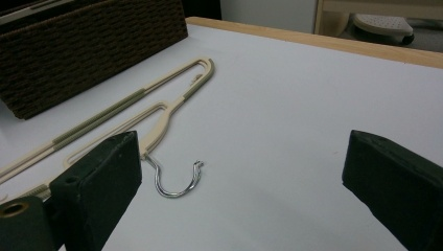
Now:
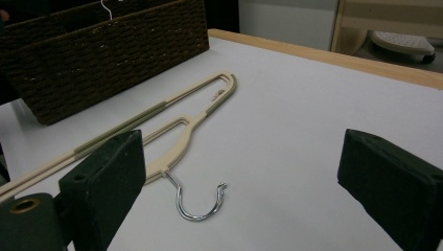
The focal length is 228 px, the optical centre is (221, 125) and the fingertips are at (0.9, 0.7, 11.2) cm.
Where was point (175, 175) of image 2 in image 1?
[154, 157]
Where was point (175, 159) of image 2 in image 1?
[153, 142]
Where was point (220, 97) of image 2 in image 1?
[198, 81]
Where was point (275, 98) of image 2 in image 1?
[252, 80]
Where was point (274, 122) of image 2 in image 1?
[250, 102]
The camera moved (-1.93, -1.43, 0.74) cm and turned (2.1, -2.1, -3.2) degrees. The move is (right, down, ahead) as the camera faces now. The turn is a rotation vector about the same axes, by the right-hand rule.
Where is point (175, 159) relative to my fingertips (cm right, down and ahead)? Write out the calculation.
Match in image 1: (153, 142)
Lens distortion: small
Corrected for the turn = (153, 142) rotated by (-2.1, 2.1, 3.2) degrees = (161, 147)
Parallax in x = 161 - 175 = -14 px
Pixels from centre = 161 - 221 = -60 px
Depth = (focal length * move right - pixels from centre * move ahead) / parallax = (228 * (-1.93) - (-60) * 0.74) / (-14) = (-440.04 - (-44.4)) / (-14) = -395.64 / (-14) = 28.3 cm
Right of the camera = (x - centre x) * depth / focal length = (175 - 221) * 28.3 / 228 = -5.7 cm
Down from the camera = (y - centre y) * depth / focal length = (159 - 125) * 28.3 / 228 = 4.2 cm
Offset = (right, down, depth) - fingertips = (-5.7, 4.2, 28.3) - (0.9, 0.7, 11.2) = (-6.6, 3.5, 17.1) cm
Between the fingers? no
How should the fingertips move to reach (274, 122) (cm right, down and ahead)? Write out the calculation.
Match in image 1: (250, 102)
Lens distortion: small
Corrected for the turn = (250, 102) rotated by (-2.1, 2.1, 3.2) degrees = (259, 112)
Parallax in x = 259 - 274 = -15 px
Pixels from centre = 259 - 221 = 38 px
Depth = (focal length * move right - pixels from centre * move ahead) / parallax = (228 * (-1.93) - 38 * 0.74) / (-15) = (-440.04 - 28.12) / (-15) = -468.16 / (-15) = 31.2 cm
Right of the camera = (x - centre x) * depth / focal length = (274 - 221) * 31.2 / 228 = 7.3 cm
Down from the camera = (y - centre y) * depth / focal length = (122 - 125) * 31.2 / 228 = -0.4 cm
Offset = (right, down, depth) - fingertips = (7.3, -0.4, 31.2) - (0.9, 0.7, 11.2) = (6.4, -1.1, 20.0) cm
Between the fingers? no
